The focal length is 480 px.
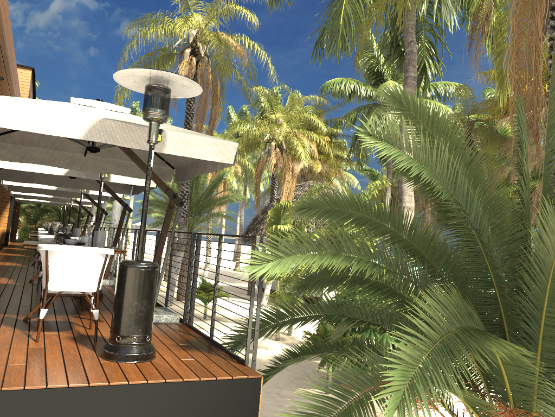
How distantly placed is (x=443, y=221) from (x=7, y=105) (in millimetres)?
4255

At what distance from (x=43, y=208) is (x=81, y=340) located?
29979 mm

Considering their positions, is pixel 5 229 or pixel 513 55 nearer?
pixel 513 55

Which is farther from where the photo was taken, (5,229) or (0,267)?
(5,229)

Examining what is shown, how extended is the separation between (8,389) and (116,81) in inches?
92.0

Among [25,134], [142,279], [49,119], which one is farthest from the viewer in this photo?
[25,134]

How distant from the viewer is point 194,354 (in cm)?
388

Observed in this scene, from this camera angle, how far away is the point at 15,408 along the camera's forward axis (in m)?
2.77

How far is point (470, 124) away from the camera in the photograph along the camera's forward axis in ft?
64.7

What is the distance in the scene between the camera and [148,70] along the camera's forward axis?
359 centimetres

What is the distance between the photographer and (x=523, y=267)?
13.8ft

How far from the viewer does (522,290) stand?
422cm

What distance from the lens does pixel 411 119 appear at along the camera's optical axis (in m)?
4.59

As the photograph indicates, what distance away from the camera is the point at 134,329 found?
11.6 ft

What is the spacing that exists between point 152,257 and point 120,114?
52.8 m

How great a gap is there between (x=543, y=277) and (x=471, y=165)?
1.34m

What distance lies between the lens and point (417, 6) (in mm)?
8471

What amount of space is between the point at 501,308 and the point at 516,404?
73 centimetres

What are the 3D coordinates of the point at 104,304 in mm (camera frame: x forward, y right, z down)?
(6042, -2170, 1325)

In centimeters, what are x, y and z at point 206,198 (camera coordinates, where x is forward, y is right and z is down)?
(2017, -299, -4)

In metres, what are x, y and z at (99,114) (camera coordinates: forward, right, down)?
(4.28, -1.58, -0.75)

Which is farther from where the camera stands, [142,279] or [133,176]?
[133,176]

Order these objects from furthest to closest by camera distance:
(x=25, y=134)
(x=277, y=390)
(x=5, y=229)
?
(x=5, y=229) → (x=277, y=390) → (x=25, y=134)
